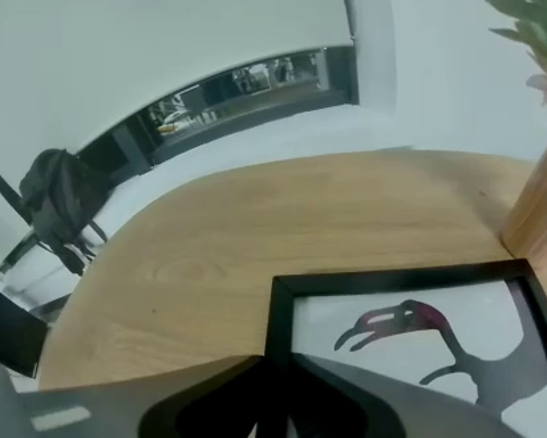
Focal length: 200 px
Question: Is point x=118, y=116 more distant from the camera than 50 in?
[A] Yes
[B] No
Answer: [B]

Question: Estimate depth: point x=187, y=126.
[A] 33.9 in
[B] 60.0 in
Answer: [A]

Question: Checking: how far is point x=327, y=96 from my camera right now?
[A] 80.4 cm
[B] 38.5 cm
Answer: [A]

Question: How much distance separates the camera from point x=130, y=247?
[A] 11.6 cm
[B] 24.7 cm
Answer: [B]

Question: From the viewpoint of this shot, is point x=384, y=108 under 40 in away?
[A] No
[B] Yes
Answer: [B]

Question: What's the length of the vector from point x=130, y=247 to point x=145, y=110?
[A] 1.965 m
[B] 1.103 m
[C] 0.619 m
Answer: [C]

